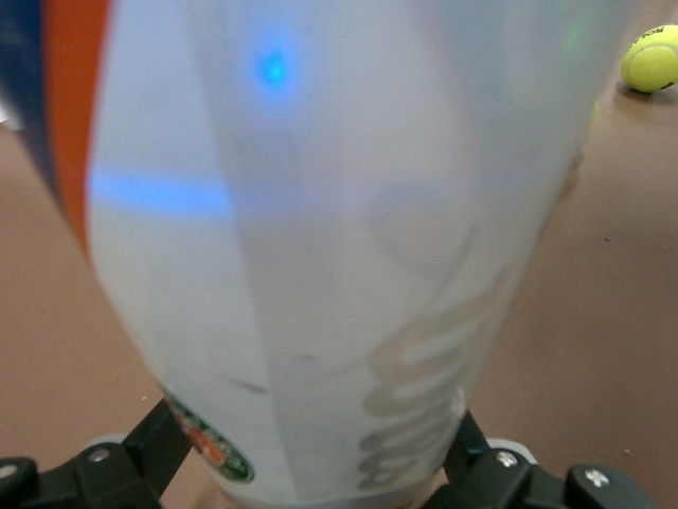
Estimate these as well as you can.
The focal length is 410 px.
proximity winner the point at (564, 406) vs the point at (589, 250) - the point at (564, 406)
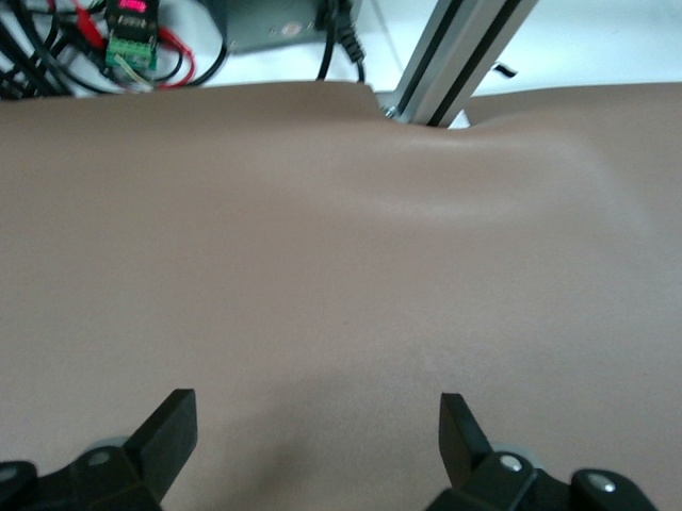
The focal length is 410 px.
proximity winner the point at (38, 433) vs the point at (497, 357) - the point at (38, 433)
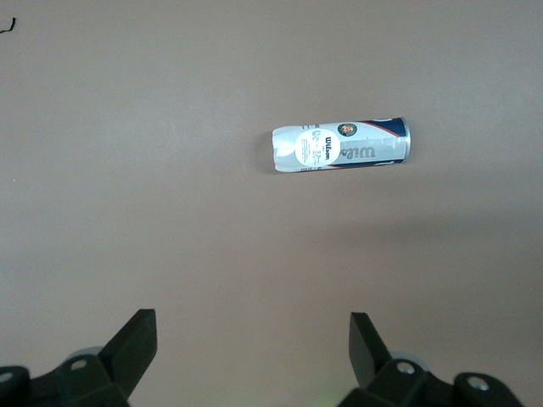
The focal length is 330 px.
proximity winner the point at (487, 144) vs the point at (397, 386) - the point at (397, 386)
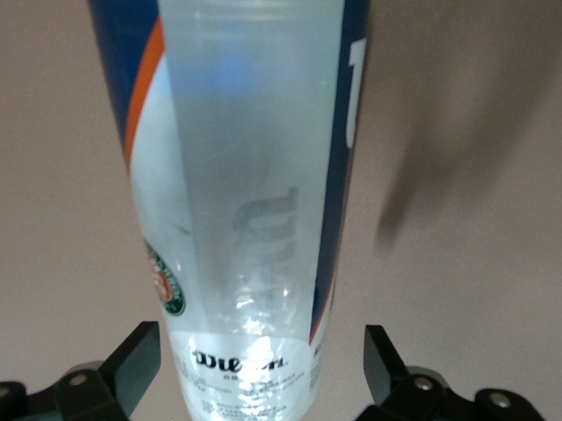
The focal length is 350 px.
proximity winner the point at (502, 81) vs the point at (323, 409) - the point at (502, 81)
